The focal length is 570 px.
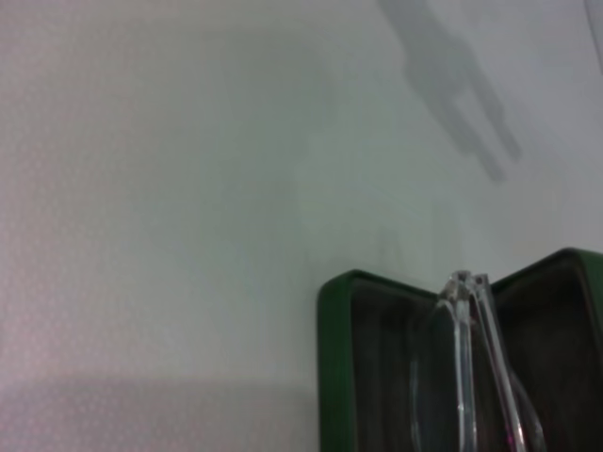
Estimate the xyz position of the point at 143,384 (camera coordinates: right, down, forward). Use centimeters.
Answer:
(-4.5, 4.3, 15.6)

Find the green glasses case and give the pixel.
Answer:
[333,377]

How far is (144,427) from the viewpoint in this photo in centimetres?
15.2

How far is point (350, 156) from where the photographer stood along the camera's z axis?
25.8 centimetres

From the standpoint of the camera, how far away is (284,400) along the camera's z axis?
184 millimetres

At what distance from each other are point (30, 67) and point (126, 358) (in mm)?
90

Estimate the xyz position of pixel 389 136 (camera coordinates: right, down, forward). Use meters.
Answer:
(0.041, -0.046, 0.285)

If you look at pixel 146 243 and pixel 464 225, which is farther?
pixel 464 225

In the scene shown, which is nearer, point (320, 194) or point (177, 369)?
point (177, 369)

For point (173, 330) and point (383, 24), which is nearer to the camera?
point (173, 330)

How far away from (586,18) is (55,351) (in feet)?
1.94

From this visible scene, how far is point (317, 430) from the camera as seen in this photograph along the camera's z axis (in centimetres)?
18.8

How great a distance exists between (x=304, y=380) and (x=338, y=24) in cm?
18.5

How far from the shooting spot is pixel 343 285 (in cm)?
20.4

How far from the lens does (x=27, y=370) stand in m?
0.14

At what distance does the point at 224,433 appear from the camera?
0.545 feet

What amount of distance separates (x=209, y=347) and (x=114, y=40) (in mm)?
107

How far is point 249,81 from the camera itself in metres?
0.23

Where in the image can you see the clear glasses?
(465, 363)
